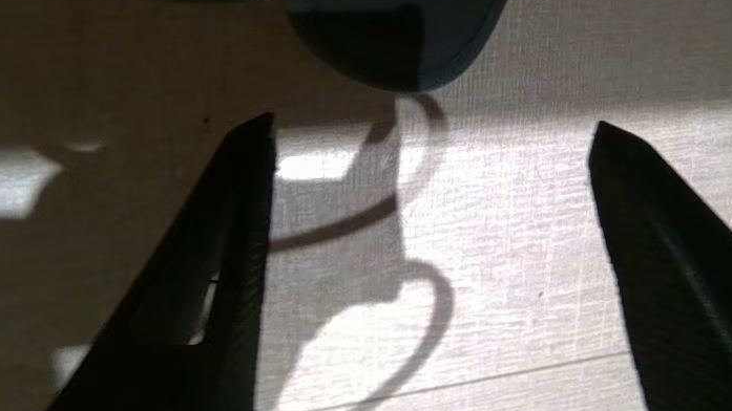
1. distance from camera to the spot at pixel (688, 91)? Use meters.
0.308 m
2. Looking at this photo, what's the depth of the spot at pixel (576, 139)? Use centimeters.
29.8 cm
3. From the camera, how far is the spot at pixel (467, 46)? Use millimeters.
243 mm
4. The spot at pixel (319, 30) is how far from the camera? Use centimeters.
22.3 cm
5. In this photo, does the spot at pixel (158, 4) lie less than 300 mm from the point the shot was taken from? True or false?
true
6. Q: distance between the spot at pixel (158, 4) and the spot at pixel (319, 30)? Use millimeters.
58 mm
